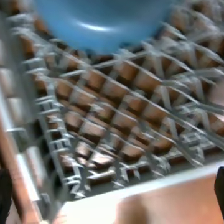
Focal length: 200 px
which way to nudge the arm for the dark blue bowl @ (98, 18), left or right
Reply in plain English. Compared with the jaws, the dark blue bowl @ (98, 18) is off to the left.
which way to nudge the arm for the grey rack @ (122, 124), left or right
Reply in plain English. Compared with the jaws, the grey rack @ (122, 124) is off to the right.
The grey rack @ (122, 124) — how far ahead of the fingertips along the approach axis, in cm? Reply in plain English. The forward offset of the grey rack @ (122, 124) from the gripper's fingertips along the approach axis is 23.1 cm.
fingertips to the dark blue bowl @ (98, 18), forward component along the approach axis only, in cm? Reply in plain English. Depth-wise, along the approach, the dark blue bowl @ (98, 18) lies in front of the fingers by 18.0 cm.
